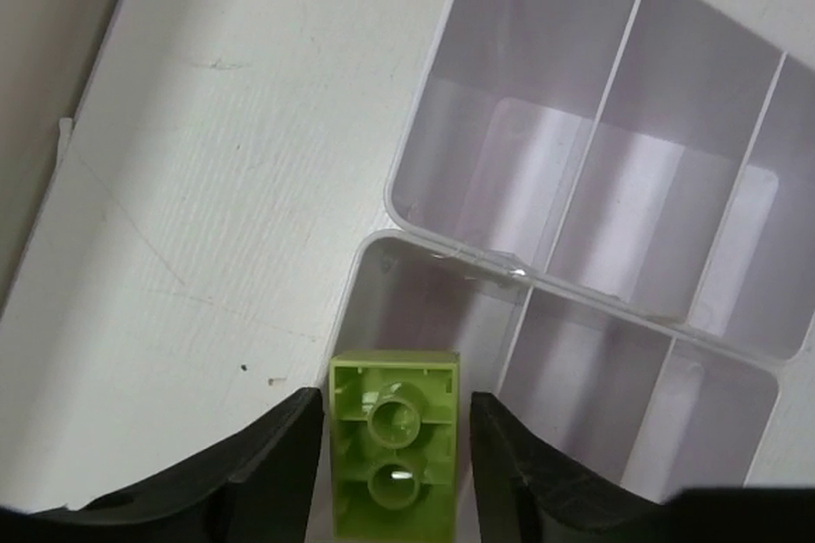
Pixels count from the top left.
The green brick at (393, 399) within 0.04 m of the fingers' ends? Yes
